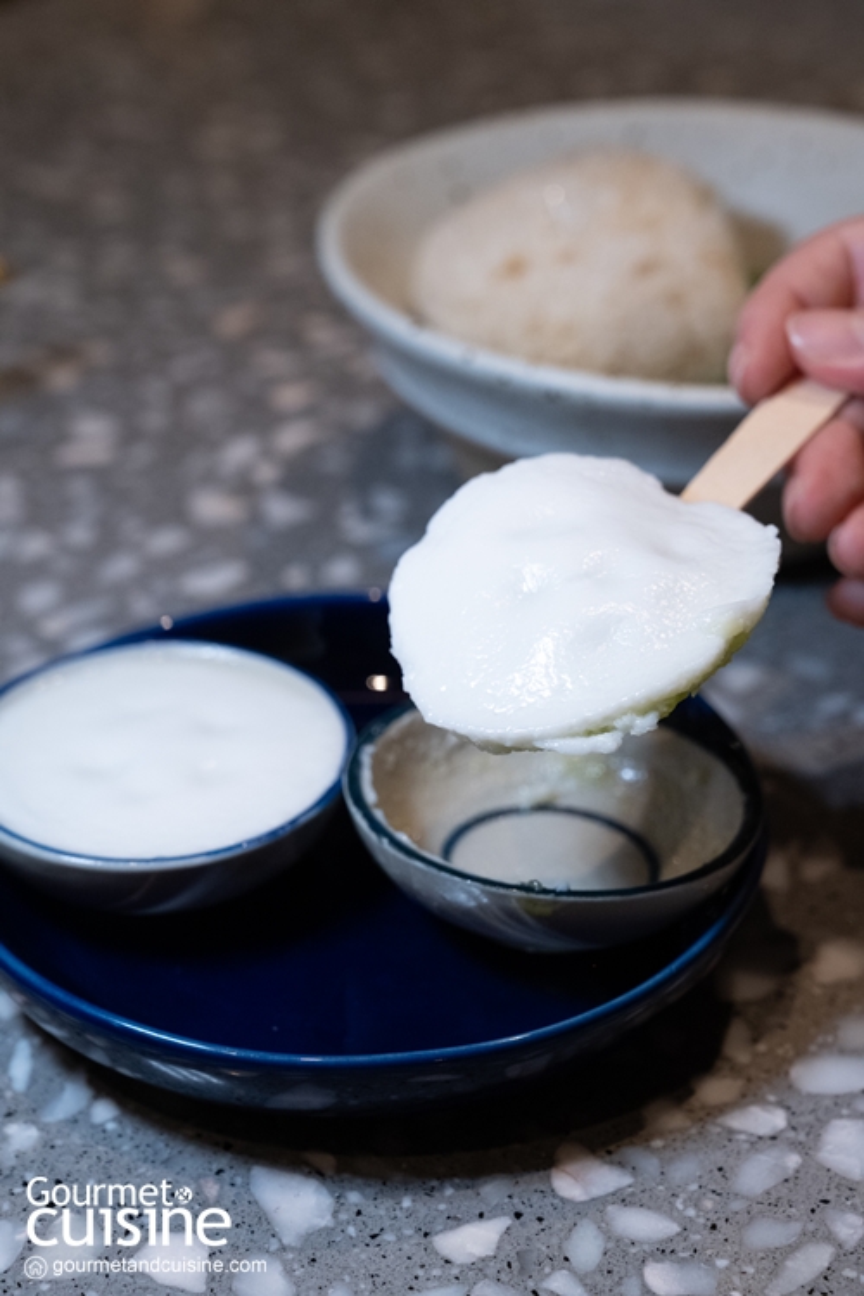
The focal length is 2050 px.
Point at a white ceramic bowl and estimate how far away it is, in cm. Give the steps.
Location: (559, 826)
Edges: (355, 823), (759, 833)
Apparent span = √((759 - 355)² + (833 - 823)²) = 404 px
Real span ≈ 7.0 cm
Distance from the camera = focal length · real span / apparent span = 2050 · 7.0 / 404 = 35.5 cm
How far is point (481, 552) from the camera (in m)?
0.33
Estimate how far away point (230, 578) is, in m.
0.48
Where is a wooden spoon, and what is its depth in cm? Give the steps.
Location: (764, 443)
Edges: (690, 501), (828, 387)
Apparent span = √((828 - 690)² + (501 - 387)²) = 179 px
Real span ≈ 3.2 cm
Distance from the camera = focal length · real span / apparent span = 2050 · 3.2 / 179 = 36.6 cm
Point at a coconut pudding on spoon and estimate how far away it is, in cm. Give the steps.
Location: (588, 588)
Edges: (408, 692), (844, 398)
Apparent span = √((844 - 408)² + (692 - 398)²) = 526 px
Real span ≈ 8.3 cm
Distance from the camera = focal length · real span / apparent span = 2050 · 8.3 / 526 = 32.3 cm
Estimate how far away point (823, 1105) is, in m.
0.33
